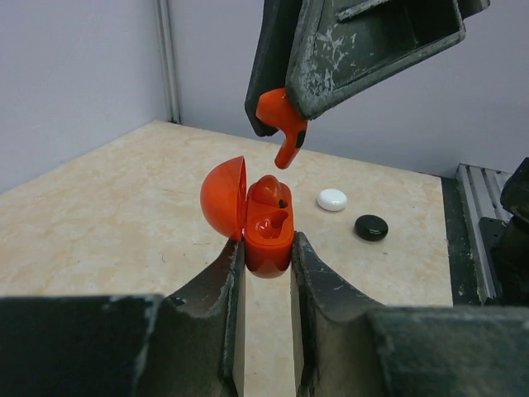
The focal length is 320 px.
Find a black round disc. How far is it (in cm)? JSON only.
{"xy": [372, 227], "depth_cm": 47.4}
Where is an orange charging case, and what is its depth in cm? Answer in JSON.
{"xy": [261, 211], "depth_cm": 13.8}
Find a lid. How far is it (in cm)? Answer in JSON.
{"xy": [223, 192], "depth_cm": 12.4}
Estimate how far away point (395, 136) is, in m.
0.715
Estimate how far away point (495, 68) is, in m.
0.588
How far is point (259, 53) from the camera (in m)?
0.113
